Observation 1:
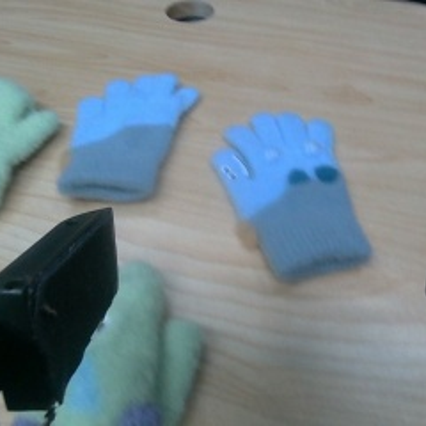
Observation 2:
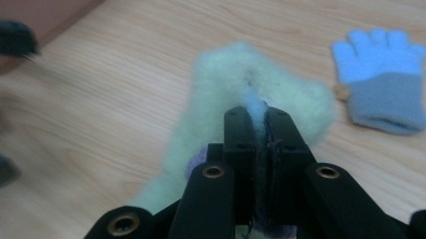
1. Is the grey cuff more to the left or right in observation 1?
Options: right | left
left
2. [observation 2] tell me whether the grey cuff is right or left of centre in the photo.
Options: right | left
right
